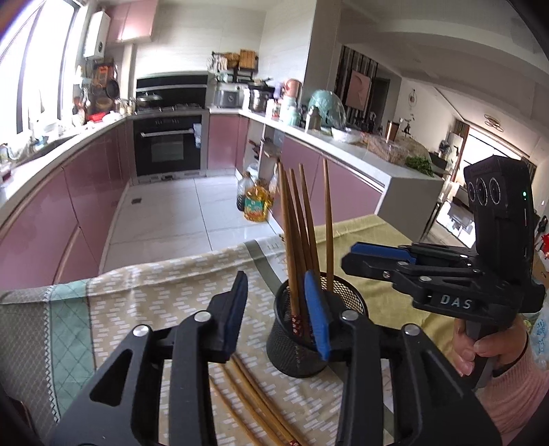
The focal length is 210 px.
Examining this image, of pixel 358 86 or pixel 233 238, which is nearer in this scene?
pixel 233 238

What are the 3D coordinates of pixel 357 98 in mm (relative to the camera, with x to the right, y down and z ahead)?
(1417, -2173, 3040)

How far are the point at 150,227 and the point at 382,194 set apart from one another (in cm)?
156.4

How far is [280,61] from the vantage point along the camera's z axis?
170.4cm

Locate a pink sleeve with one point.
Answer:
[519,394]

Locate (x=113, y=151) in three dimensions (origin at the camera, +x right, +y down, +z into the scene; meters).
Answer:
(-1.367, -0.599, 1.316)

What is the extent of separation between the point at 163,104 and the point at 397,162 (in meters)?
2.332

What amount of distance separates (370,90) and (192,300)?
4.180 m

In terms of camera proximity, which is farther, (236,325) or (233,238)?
(233,238)

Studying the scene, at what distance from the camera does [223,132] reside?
6.875 feet

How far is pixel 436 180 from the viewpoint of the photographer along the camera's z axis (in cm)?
82.1

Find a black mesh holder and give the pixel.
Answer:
(310,338)

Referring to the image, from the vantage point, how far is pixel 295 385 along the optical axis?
182 mm

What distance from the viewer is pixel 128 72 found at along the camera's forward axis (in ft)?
4.986

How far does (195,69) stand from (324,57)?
1.562 meters

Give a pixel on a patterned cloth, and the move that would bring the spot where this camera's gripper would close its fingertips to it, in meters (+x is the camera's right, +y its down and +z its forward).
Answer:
(144, 302), offset (-0.174, 0.070, 0.095)

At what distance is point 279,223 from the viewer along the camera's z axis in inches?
61.23

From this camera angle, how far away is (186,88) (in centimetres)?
193.0

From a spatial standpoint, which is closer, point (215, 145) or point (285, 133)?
point (285, 133)

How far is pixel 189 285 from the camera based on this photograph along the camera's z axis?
27.1cm
